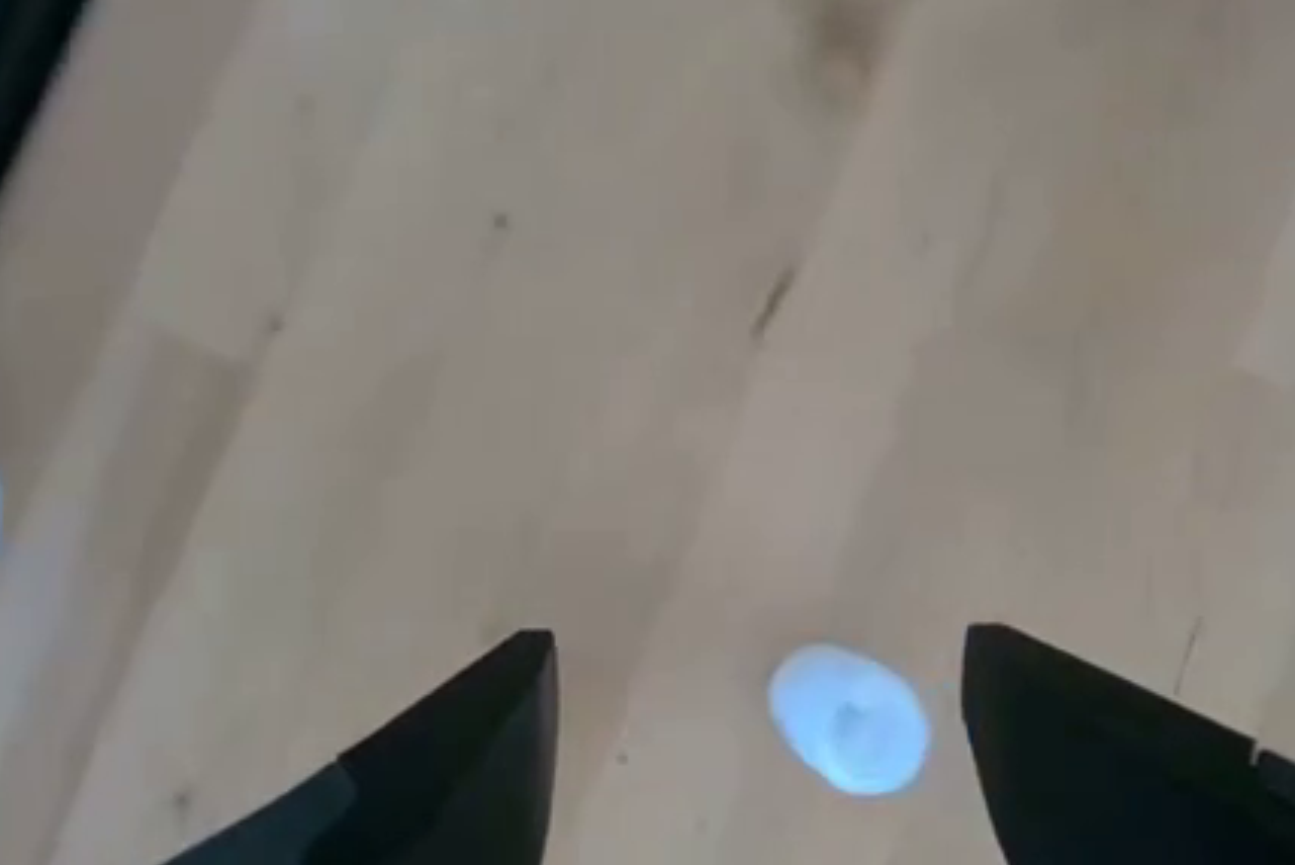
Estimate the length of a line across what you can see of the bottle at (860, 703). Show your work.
True size: about 3.2 cm
Endpoints: (811, 766), (889, 669)
Apparent size = sqrt((889 - 811)^2 + (766 - 669)^2) = 124 px
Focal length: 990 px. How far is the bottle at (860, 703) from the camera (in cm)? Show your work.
Distance from the camera = focal length * true size / apparent size = 990 * 3.2 / 124 = 25.5 cm
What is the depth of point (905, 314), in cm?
31.0
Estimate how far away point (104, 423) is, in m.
0.299
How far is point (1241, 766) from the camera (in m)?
0.071
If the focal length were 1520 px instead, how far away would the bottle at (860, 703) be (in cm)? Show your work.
Distance from the camera = focal length * true size / apparent size = 1520 * 3.2 / 124 = 39.2 cm
